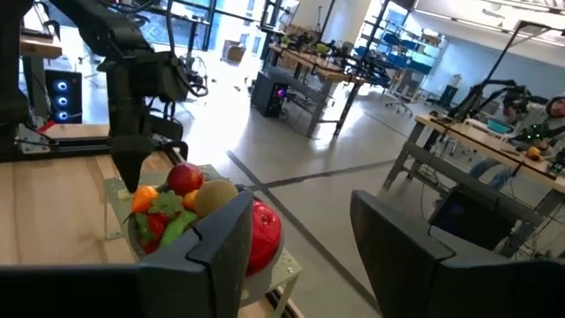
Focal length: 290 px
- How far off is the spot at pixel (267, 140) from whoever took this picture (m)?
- 3.26 m
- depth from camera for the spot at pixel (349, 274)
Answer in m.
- 1.86 m
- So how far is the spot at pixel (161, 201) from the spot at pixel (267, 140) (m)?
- 2.92 m
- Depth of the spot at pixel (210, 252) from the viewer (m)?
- 0.06 m
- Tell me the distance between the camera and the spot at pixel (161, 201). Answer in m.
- 0.36 m
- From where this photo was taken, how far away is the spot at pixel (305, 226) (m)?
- 2.16 m
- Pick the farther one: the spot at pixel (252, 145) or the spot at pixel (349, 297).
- The spot at pixel (252, 145)
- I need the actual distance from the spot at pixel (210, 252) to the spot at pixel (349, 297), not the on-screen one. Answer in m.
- 1.88 m
